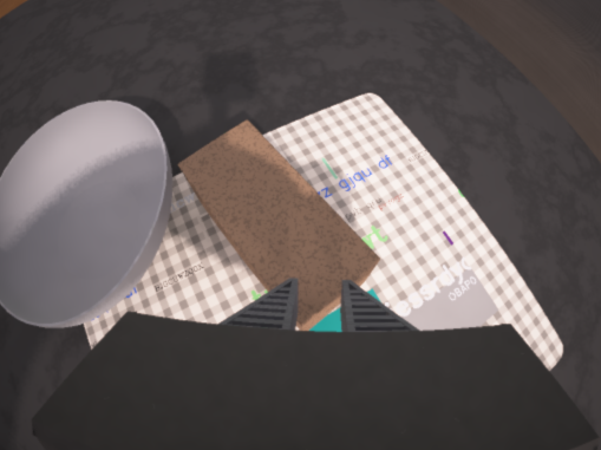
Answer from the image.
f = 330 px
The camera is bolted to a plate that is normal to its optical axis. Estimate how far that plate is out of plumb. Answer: about 67 deg
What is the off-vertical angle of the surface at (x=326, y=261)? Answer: about 90 deg
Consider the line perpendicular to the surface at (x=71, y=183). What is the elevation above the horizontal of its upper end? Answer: about 60 deg
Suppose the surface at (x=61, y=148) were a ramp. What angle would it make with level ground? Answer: about 56 deg
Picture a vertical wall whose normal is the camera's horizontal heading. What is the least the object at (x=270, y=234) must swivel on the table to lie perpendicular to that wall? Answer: about 37 deg
